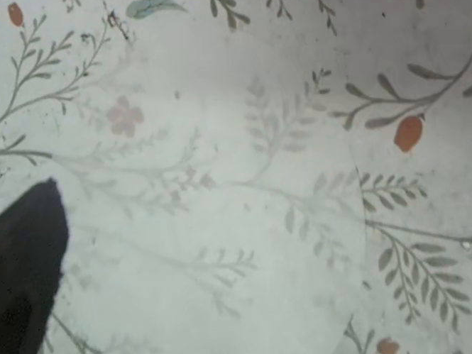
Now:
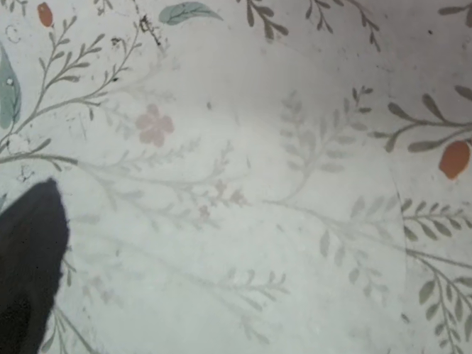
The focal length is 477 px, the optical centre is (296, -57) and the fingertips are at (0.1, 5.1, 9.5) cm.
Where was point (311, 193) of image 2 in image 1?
[275, 173]
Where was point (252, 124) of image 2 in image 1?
[218, 110]
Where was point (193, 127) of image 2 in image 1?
[162, 116]
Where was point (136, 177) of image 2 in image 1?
[109, 166]
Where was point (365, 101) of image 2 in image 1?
[324, 83]
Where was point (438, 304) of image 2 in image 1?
[397, 270]
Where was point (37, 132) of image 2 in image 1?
[11, 129]
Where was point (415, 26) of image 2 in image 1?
[369, 9]
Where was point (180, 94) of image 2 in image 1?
[149, 85]
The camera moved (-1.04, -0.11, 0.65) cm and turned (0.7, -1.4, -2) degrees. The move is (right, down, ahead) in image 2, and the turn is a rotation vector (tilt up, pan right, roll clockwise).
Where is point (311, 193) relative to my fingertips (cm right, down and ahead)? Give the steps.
Match in image 1: (275, 173)
Lens distortion: small
With the camera's turn undone = (275, 173) rotated by (-0.7, 1.4, 2) degrees = (278, 179)
Parallax in x = 278 − 311 = -33 px
Pixels from centre = 278 − 296 = -18 px
Depth = (focal length × move right − pixels from centre × move ahead) ÷ parallax = (477 × (-1.04) − (-18) × 0.65) ÷ (-33) = (-496.08 − (-11.7)) ÷ (-33) = -484.38 ÷ (-33) = 14.7 cm
Right of the camera ≈ 0.4 cm
Down from the camera ≈ 7.2 cm
Offset = (right, down, depth) − fingertips = (0.4, 7.2, 14.7) − (0.1, 5.1, 9.5) = (0.3, 2.1, 5.2) cm
Between the fingers? no
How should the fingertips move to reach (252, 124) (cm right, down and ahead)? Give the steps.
Match in image 1: (218, 110)
Lens distortion: small
With the camera's turn undone = (218, 110) rotated by (-0.7, 1.4, 2) degrees = (224, 113)
Parallax in x = 224 − 252 = -28 px
Pixels from centre = 224 − 296 = -72 px
Depth = (focal length × move right − pixels from centre × move ahead) ÷ parallax = (477 × (-1.04) − (-72) × 0.65) ÷ (-28) = (-496.08 − (-46.8)) ÷ (-28) = -449.28 ÷ (-28) = 16.0 cm
Right of the camera ≈ -1.5 cm
Down from the camera ≈ 5.7 cm
Offset = (right, down, depth) − fingertips = (-1.5, 5.7, 16.0) − (0.1, 5.1, 9.5) = (-1.6, 0.6, 6.5) cm
Between the fingers? no
